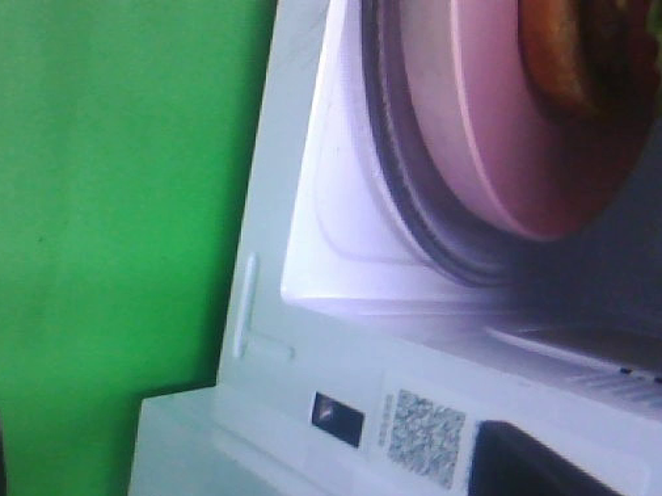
Prompt: What's the depth to the small code sticker?
Response: 18.9 cm

Prompt: the small code sticker how wide
Response: 2.4 cm

